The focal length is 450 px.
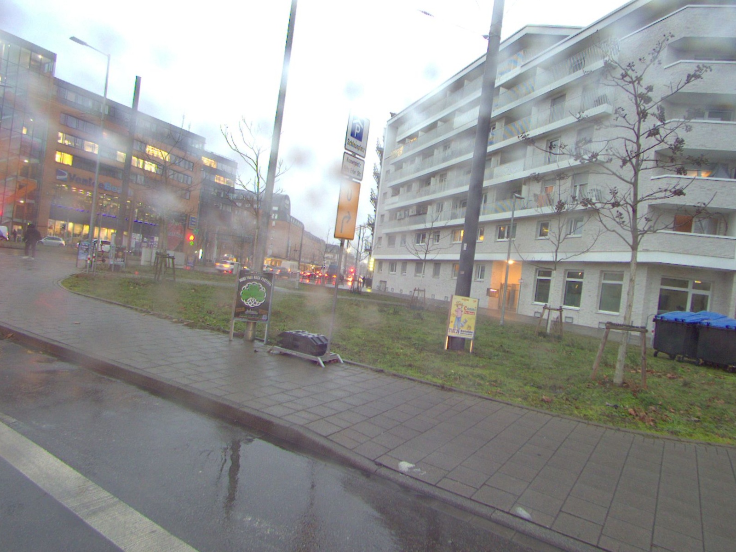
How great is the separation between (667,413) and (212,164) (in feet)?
53.8

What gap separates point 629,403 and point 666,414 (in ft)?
1.64

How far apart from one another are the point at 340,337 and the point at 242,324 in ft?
6.97

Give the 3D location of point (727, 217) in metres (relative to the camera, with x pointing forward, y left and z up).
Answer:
(23.06, -18.90, 2.96)

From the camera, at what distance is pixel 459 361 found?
9000 millimetres

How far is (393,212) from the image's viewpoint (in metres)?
56.2

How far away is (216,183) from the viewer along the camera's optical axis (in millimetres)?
12679

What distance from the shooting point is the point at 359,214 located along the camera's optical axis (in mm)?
7223

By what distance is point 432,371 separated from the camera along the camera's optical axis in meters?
7.52

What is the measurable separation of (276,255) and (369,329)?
6.07m

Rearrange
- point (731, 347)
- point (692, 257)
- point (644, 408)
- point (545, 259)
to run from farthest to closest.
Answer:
point (545, 259) → point (692, 257) → point (731, 347) → point (644, 408)

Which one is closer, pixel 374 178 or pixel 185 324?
pixel 374 178

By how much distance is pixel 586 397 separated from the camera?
6.93m

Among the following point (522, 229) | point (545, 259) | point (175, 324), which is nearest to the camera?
point (175, 324)

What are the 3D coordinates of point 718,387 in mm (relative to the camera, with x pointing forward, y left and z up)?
(9283, -7469, -2275)

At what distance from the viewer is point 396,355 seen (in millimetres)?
8728

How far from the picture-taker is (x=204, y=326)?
9.24m

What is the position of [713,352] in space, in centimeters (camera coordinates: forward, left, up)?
(1246, -986, -209)

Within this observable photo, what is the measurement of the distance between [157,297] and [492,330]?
36.4 feet

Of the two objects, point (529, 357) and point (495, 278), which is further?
point (495, 278)

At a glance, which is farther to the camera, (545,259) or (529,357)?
(545,259)

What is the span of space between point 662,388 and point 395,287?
4575 centimetres

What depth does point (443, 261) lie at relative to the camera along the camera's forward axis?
143 ft
